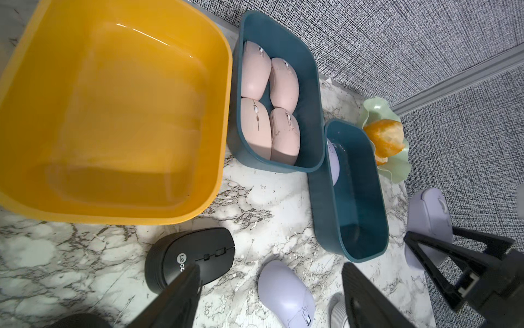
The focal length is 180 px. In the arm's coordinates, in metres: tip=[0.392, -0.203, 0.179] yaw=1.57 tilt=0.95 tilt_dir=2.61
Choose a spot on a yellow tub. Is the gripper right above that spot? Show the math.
Yellow tub: pixel (115, 82)
Going straight down, the gripper lands at: (197, 249)
Offset right in the picture ≈ -0.104 m
Offset up in the picture ≈ 0.172 m
Picture right, in the arm's axes = (cos(yaw), sin(yaw)) = (cos(1.57), sin(1.57)) = (0.001, 1.000)
Picture up, in the arm's axes = (-sin(yaw), cos(yaw)) = (-1.000, 0.001)
Move = offset right × picture right + offset up × picture up = -0.104 × (0.001, 1.000) + 0.172 × (-1.000, 0.001) = (-0.172, -0.104) m
New position = tip + move = (0.392, -0.203) + (-0.172, -0.104) = (0.220, -0.307) m
Distance to move = √((-0.172)² + (-0.104)²) = 0.201 m
Lined up (within 0.02 m)? 0.201 ≥ 0.02, so no
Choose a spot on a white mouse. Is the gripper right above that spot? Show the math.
White mouse: pixel (284, 294)
Going straight down, the gripper lands at: (197, 249)
Offset right in the picture ≈ 0.117 m
Offset up in the picture ≈ -0.058 m
Picture right, in the arm's axes = (cos(yaw), sin(yaw)) = (cos(1.57), sin(1.57)) = (0.001, 1.000)
Picture up, in the arm's axes = (-sin(yaw), cos(yaw)) = (-1.000, 0.001)
Move = offset right × picture right + offset up × picture up = 0.117 × (0.001, 1.000) + (-0.058) × (-1.000, 0.001) = (0.058, 0.117) m
New position = tip + move = (0.392, -0.203) + (0.058, 0.117) = (0.450, -0.086) m
Distance to move = √(0.058² + 0.117²) = 0.131 m
Lined up (within 0.02 m)? 0.131 ≥ 0.02, so no
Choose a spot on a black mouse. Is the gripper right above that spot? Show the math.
Black mouse: pixel (204, 247)
Going straight down, the gripper lands at: (197, 249)
Offset right in the picture ≈ 0.008 m
Offset up in the picture ≈ 0.001 m
Picture right, in the arm's axes = (cos(yaw), sin(yaw)) = (cos(1.57), sin(1.57)) = (0.001, 1.000)
Picture up, in the arm's axes = (-sin(yaw), cos(yaw)) = (-1.000, 0.001)
Move = offset right × picture right + offset up × picture up = 0.008 × (0.001, 1.000) + 0.001 × (-1.000, 0.001) = (-0.001, 0.008) m
New position = tip + move = (0.392, -0.203) + (-0.001, 0.008) = (0.391, -0.195) m
Distance to move = √((-0.001)² + 0.008²) = 0.008 m
Lined up (within 0.02 m)? 0.008 < 0.02, so yes
